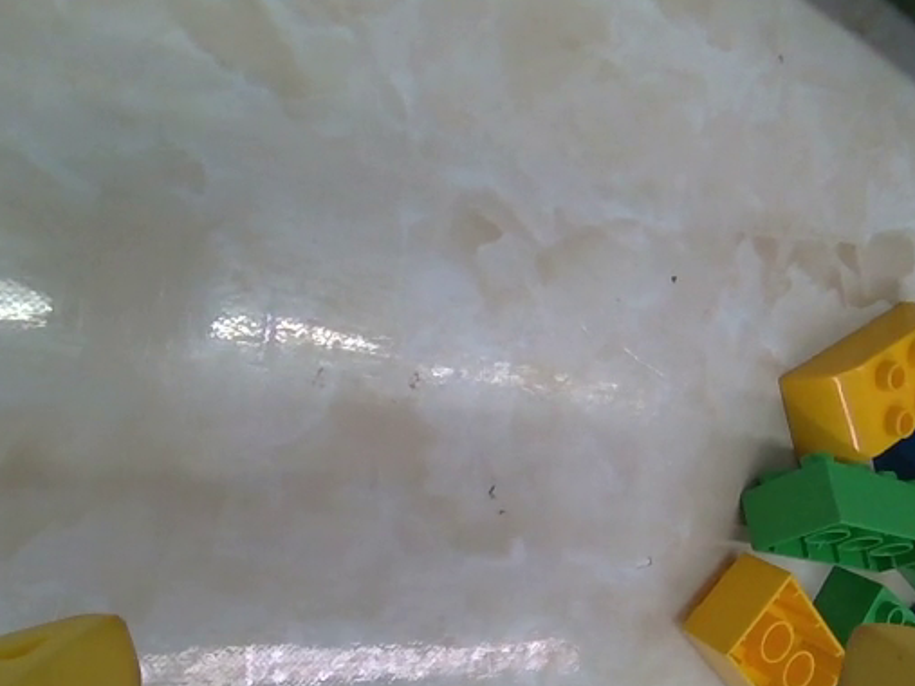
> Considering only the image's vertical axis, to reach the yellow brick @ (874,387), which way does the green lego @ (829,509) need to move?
up
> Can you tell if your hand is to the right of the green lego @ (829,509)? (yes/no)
No
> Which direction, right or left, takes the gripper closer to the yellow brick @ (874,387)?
right
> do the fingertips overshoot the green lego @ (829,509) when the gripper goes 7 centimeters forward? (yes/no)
No
